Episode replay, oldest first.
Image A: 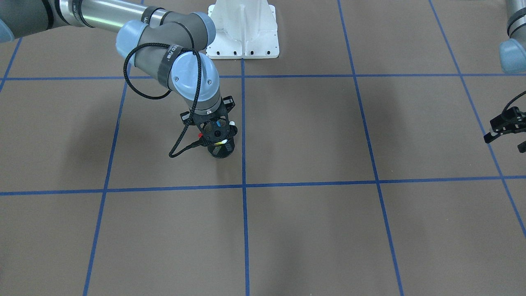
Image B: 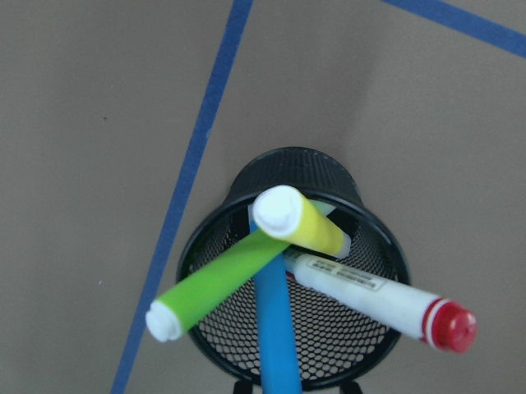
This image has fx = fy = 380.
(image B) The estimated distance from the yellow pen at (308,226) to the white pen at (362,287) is 0.033 m.
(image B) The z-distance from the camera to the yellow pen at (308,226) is 0.123 m.
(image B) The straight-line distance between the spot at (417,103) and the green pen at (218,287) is 0.150 m.
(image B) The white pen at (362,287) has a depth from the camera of 0.135 m.
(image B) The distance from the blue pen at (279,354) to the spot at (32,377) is 0.248 m.
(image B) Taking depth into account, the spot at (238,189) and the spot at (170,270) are 0.098 m apart.
